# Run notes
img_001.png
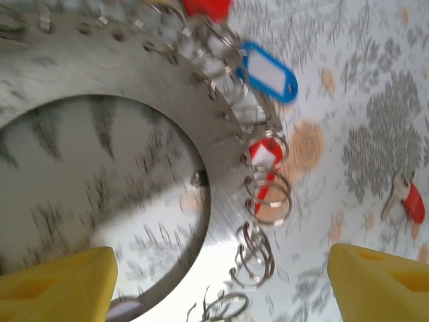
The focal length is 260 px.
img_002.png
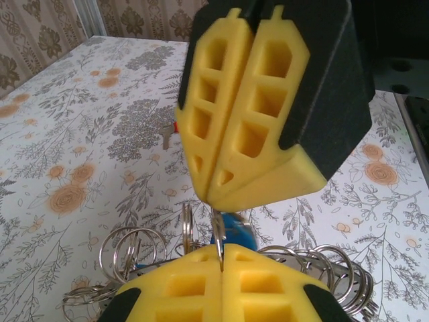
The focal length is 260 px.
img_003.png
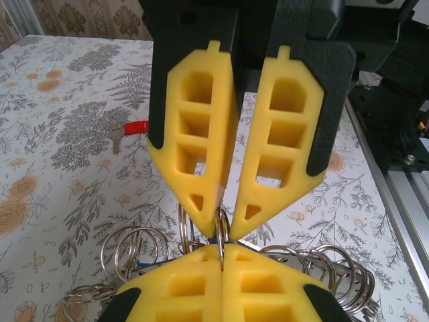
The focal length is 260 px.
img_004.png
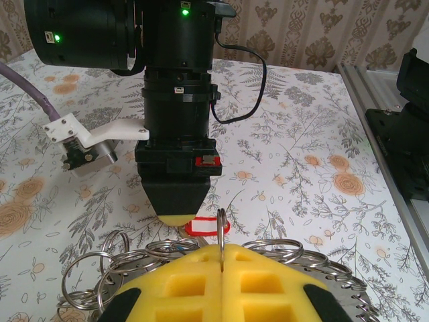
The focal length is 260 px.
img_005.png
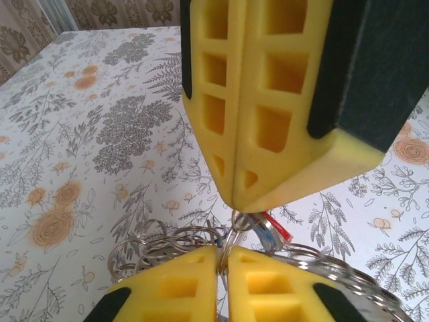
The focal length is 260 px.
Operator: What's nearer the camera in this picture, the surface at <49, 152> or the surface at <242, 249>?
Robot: the surface at <242, 249>
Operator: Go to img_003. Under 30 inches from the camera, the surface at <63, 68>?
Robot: yes
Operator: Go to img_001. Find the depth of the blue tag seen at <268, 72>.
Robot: about 5.8 inches
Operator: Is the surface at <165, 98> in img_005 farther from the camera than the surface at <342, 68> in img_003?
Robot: yes
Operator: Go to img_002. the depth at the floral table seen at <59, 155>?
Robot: about 14.8 inches
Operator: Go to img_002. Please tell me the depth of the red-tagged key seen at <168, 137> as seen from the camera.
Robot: about 15.6 inches
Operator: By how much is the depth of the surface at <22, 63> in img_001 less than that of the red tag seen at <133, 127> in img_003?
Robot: 11.8 inches
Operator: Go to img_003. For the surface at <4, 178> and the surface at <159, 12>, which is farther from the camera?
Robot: the surface at <4, 178>
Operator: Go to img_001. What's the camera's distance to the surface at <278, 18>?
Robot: about 6.0 inches
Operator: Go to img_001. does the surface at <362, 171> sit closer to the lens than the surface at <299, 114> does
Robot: no
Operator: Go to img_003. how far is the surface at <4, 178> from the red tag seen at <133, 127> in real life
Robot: about 6.8 inches
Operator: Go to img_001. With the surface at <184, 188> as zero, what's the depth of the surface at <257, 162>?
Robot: about 0.9 inches
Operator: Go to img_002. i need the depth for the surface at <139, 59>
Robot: about 23.1 inches
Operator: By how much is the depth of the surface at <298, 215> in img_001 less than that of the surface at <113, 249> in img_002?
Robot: 4.5 inches
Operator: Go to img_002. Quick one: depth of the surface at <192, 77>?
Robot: about 3.7 inches
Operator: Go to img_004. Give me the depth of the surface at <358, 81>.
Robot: about 22.2 inches
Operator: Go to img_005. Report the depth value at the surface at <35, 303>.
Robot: about 8.9 inches
